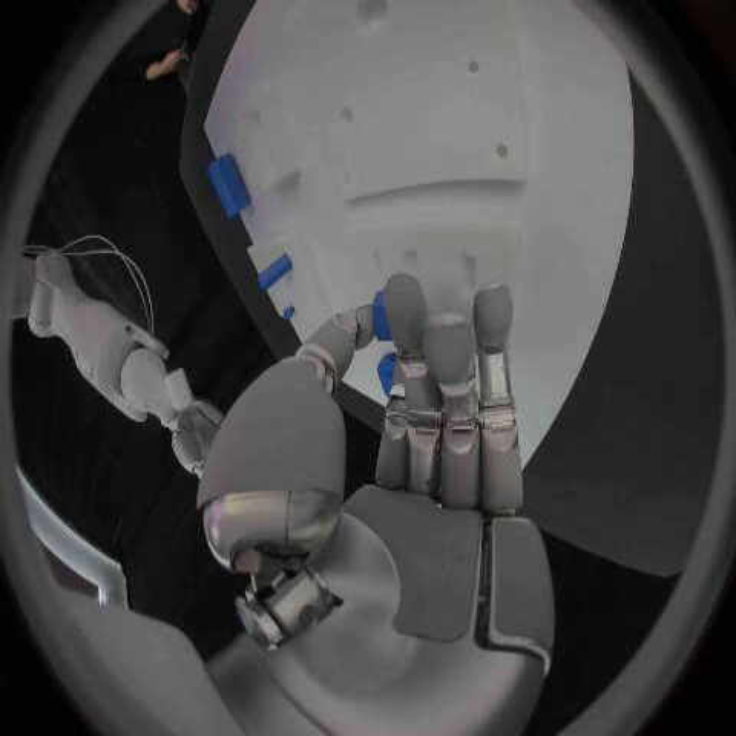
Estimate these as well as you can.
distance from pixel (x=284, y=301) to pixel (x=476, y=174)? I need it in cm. 26.1 cm.
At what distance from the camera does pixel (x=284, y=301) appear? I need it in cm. 27.2 cm.
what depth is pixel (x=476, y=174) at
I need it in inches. 2.8 in.
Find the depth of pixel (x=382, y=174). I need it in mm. 97 mm.
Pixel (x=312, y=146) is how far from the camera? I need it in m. 0.112 m.
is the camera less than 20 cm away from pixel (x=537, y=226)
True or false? True.
